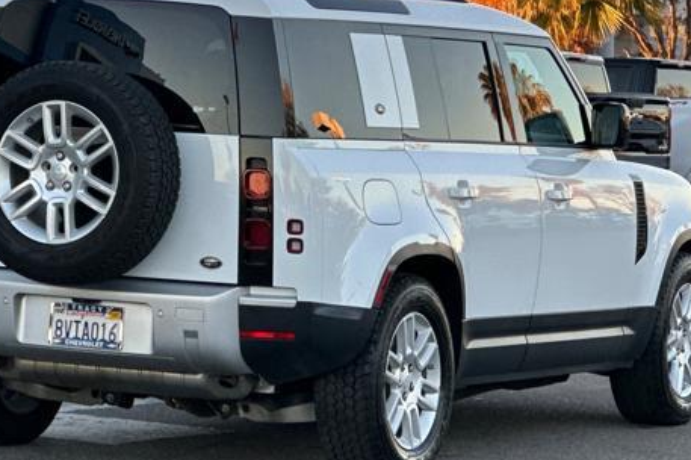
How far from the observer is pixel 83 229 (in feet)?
27.8

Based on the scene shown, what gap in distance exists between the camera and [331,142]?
874cm

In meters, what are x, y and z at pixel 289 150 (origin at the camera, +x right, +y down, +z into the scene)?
(-0.22, -0.31, 8.55)

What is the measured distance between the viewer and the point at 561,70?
10.6m

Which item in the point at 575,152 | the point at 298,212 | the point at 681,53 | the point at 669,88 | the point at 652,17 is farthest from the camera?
the point at 681,53

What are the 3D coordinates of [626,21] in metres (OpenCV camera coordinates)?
(5.57, -4.12, 43.39)

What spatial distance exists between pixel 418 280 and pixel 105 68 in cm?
158

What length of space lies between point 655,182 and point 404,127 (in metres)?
2.25

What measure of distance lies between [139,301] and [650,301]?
130 inches

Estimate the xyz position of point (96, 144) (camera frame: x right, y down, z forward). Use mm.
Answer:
(-971, -332, 8498)

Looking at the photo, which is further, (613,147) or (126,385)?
(613,147)

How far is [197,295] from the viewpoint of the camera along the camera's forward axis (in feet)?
27.8

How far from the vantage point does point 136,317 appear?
8.58m

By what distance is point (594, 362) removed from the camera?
1052cm

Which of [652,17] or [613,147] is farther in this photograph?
[652,17]

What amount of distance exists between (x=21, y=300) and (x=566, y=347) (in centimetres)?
277

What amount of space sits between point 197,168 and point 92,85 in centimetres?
52

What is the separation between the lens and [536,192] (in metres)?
9.93

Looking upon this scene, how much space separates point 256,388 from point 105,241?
890 mm

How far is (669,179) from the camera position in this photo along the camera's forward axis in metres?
11.2

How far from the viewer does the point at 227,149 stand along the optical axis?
28.1ft

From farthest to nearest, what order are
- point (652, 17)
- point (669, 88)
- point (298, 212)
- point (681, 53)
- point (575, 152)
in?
point (681, 53) → point (652, 17) → point (669, 88) → point (575, 152) → point (298, 212)

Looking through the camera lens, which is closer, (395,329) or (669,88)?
(395,329)
